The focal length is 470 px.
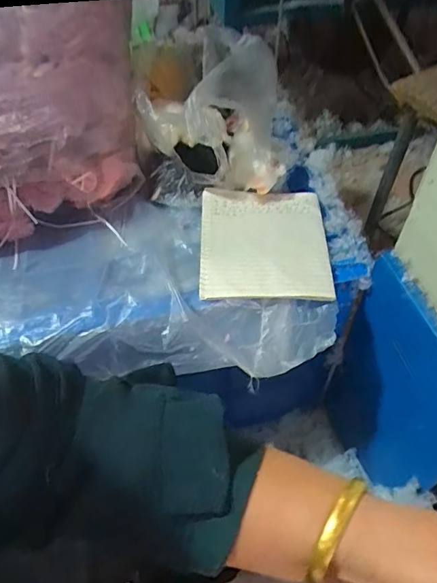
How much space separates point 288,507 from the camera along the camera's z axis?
242 millimetres

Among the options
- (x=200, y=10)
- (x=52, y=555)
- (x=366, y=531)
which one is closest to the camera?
(x=366, y=531)

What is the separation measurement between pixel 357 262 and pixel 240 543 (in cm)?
45.5

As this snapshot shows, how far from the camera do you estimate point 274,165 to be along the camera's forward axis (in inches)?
26.52

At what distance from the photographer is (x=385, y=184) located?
1.150 m

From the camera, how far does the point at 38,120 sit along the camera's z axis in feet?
1.953

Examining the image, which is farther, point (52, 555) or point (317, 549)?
point (52, 555)

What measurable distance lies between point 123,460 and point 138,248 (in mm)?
434

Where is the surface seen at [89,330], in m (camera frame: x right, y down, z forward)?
(-0.157, 0.047, 0.565)

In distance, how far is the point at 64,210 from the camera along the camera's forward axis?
2.240ft

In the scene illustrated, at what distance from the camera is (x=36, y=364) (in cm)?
28.5

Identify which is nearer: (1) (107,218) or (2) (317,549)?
(2) (317,549)

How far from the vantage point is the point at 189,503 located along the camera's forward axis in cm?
24.4

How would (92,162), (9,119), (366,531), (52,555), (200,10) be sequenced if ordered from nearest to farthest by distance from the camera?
1. (366,531)
2. (52,555)
3. (9,119)
4. (92,162)
5. (200,10)

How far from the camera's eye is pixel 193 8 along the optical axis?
6.809ft

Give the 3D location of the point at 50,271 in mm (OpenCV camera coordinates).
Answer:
(-229, -28, 633)

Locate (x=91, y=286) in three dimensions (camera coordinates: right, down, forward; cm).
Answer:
(-16.6, -0.7, 60.7)

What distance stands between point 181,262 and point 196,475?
1.325ft

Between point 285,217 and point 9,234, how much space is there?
39.7 cm

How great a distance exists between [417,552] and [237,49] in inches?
29.94

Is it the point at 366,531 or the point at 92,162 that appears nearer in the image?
the point at 366,531

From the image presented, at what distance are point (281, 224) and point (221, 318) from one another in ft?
0.546

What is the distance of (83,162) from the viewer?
661 mm
